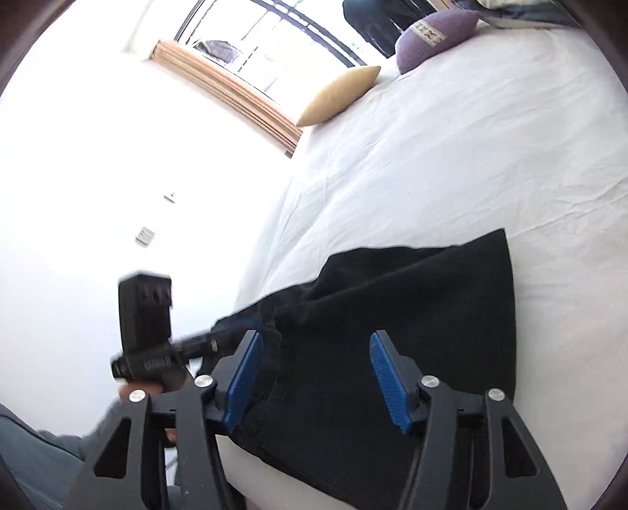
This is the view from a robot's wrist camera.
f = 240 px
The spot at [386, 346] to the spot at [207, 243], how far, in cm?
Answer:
144.1
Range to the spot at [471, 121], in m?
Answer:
0.245
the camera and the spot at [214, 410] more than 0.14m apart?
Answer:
No.
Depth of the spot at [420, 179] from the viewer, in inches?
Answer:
10.9
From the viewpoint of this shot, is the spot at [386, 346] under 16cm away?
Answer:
Yes.
